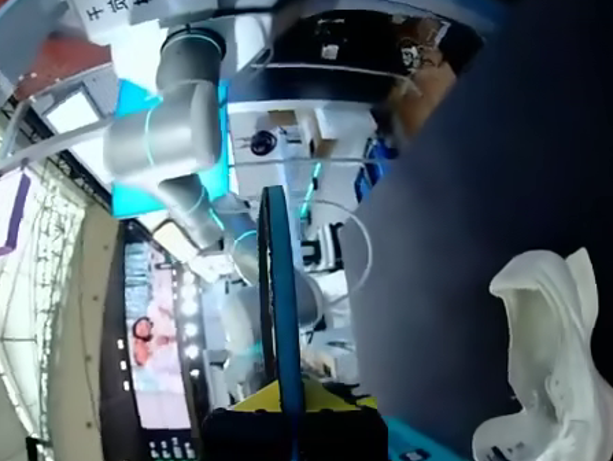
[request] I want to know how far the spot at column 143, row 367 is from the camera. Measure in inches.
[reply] 202.2
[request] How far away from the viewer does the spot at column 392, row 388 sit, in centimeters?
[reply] 68.7
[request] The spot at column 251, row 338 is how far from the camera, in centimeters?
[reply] 42.5
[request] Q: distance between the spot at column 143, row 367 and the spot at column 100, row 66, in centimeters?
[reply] 586.5
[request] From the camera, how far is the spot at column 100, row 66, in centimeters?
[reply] 179.1
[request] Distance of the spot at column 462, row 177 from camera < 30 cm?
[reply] no
